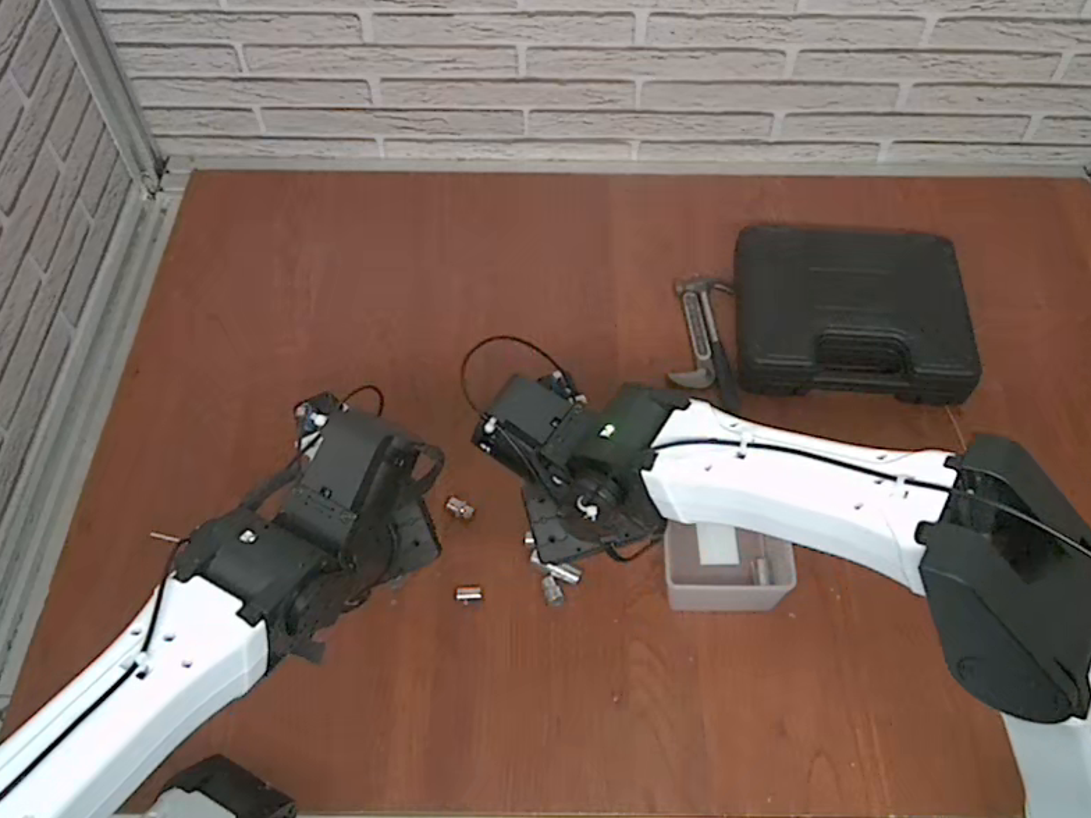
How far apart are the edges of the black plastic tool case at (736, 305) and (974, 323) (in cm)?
24.1
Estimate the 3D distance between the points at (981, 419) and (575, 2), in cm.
60.7
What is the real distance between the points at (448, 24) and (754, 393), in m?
0.52
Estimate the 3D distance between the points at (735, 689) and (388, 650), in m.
0.30
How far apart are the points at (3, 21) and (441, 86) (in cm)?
44.6
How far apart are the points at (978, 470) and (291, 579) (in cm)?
37.6
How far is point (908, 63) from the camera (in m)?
1.15
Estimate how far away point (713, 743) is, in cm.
82.4
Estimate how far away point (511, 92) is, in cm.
117.2
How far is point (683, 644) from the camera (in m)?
0.87
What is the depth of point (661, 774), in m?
0.81
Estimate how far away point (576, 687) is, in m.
0.85
